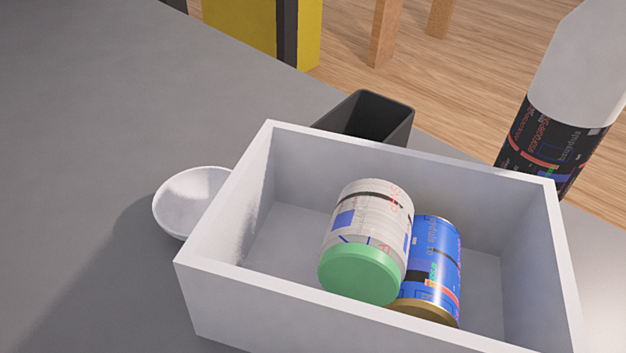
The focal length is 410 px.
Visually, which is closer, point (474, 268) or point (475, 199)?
point (475, 199)

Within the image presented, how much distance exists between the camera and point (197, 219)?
0.492 metres

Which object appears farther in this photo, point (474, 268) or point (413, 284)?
point (474, 268)

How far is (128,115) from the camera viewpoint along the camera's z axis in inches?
25.49

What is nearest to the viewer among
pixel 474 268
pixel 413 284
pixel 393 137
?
pixel 413 284

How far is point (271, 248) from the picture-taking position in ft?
1.530

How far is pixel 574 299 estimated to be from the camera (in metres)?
0.302

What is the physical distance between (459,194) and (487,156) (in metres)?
1.335

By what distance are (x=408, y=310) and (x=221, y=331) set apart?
0.556 ft

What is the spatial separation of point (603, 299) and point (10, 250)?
2.148 feet

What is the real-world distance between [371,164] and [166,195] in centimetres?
24.8

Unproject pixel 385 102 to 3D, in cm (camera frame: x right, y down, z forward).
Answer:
(10.0, -10.2, 56.2)

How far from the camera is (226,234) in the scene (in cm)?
37.7

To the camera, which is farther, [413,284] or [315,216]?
[315,216]

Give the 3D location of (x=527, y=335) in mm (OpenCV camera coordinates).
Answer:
(185, 137, 350)

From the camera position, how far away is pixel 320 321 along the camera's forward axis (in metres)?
0.306

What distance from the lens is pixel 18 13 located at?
0.909m

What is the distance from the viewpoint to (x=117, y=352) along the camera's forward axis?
0.376m

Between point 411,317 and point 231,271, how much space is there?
0.136 meters

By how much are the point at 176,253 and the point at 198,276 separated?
0.159 m

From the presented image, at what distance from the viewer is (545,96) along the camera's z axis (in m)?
0.413

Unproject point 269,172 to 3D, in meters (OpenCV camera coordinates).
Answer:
(-0.050, -0.005, 0.469)

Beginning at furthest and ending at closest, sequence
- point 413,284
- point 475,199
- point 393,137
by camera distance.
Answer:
point 393,137
point 475,199
point 413,284
